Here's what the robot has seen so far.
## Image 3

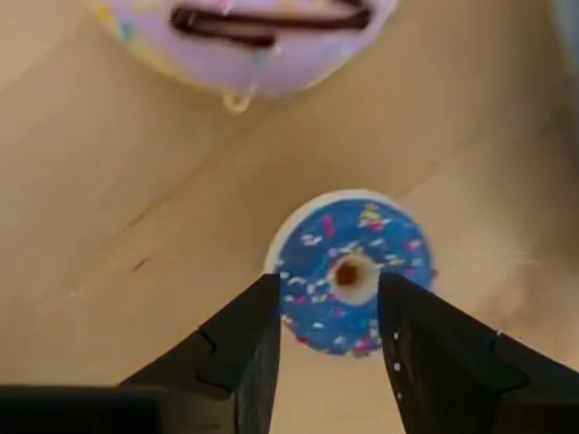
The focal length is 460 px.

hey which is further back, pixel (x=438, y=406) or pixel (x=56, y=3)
pixel (x=56, y=3)
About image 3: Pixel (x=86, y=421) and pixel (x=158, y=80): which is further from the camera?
pixel (x=158, y=80)
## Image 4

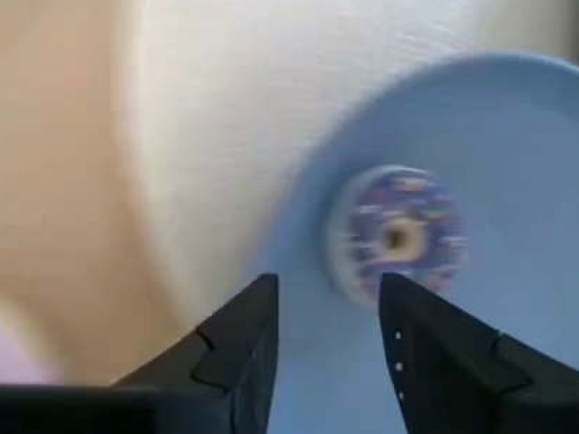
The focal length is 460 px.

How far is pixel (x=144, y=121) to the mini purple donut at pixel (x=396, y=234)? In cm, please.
9.5
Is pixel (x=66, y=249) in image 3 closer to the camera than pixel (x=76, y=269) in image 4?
Yep
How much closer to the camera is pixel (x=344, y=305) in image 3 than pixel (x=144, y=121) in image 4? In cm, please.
4.0
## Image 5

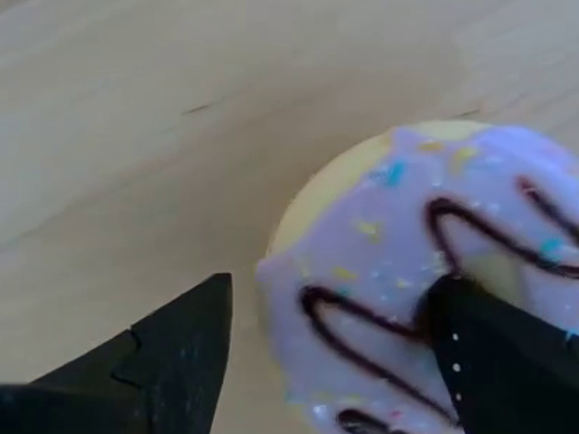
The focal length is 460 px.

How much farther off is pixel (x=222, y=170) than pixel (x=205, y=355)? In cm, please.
3.2
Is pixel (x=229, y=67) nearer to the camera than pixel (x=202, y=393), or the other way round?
pixel (x=202, y=393)
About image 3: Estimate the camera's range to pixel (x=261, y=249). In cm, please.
14.2
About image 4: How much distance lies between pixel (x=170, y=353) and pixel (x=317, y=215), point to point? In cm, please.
9.9
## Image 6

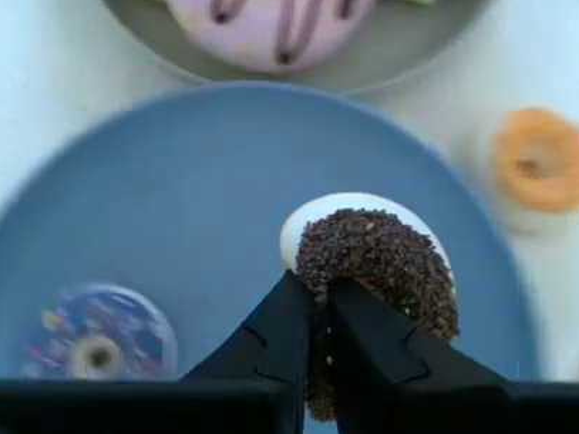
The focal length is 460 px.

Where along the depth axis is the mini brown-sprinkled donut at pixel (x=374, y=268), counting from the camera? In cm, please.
9.9
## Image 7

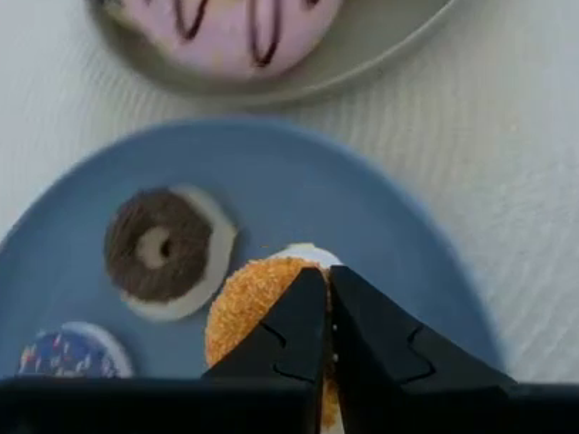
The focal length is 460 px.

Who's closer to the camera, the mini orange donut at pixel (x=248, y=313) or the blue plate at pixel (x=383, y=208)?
mini orange donut
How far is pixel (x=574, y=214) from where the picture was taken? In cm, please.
15.4
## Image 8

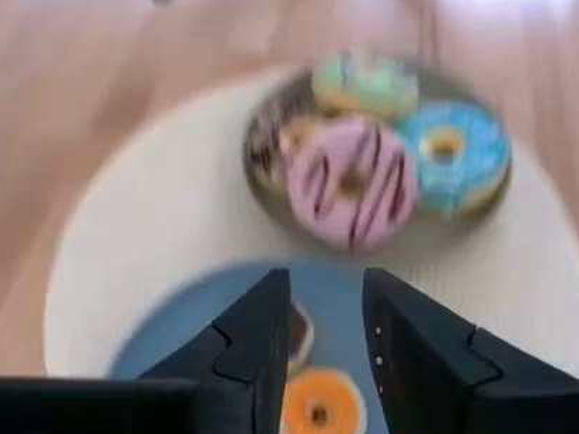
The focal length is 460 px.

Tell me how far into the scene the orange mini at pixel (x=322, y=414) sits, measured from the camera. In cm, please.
25.0
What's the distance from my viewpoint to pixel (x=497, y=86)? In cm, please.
39.0
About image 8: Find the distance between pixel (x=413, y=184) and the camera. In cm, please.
29.5
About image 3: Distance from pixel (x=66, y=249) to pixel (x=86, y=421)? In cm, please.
10.6
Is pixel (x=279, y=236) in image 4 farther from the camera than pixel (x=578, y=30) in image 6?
Nope
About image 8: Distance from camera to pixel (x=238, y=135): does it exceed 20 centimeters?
Yep
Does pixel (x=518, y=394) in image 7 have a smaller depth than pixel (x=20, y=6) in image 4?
Yep
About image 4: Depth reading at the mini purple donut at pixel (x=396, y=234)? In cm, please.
16.4
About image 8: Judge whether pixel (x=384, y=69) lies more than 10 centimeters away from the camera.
Yep
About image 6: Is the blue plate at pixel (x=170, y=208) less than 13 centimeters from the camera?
Nope
